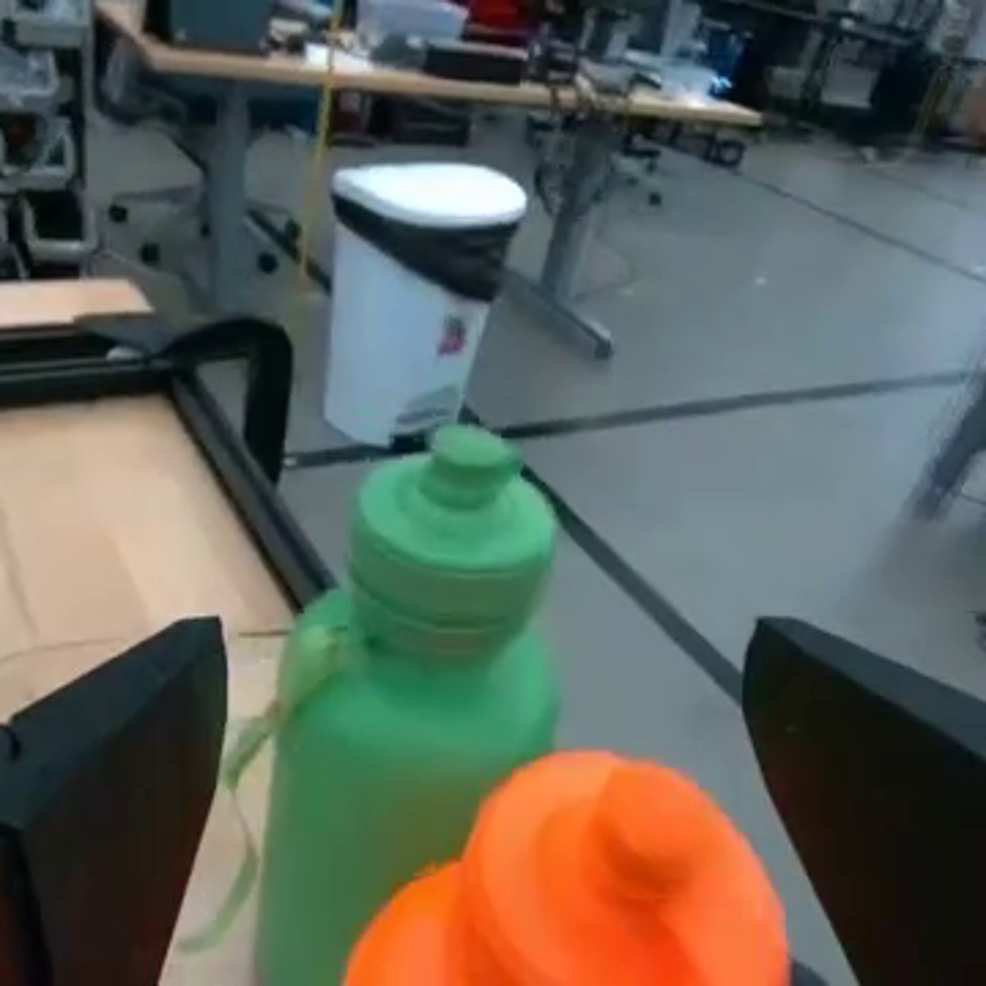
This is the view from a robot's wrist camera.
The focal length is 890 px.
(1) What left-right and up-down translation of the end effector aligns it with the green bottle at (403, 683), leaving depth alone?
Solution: left: 0.9 centimetres and down: 5.1 centimetres
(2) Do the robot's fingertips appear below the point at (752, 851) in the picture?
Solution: no
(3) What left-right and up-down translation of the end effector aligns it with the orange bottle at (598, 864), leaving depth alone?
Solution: right: 1.6 centimetres and down: 3.1 centimetres
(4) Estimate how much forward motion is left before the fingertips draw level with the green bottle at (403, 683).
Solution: ~7.4 centimetres
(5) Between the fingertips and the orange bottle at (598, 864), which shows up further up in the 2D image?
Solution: the fingertips
